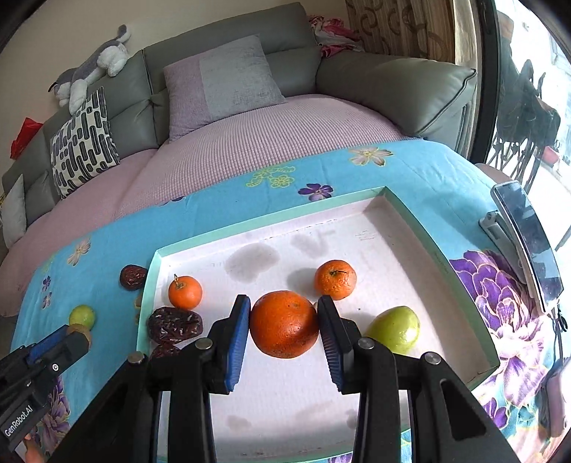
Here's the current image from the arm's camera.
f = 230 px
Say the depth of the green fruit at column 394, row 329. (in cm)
Approx. 13.2cm.
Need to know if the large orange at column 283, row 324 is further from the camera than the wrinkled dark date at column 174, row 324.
No.
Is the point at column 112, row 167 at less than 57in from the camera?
Yes.
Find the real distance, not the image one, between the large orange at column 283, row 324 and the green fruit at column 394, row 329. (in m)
Approx. 0.083m.
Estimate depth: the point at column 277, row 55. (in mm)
Approx. 740mm.
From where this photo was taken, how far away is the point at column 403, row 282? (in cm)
Approx. 19.2cm.
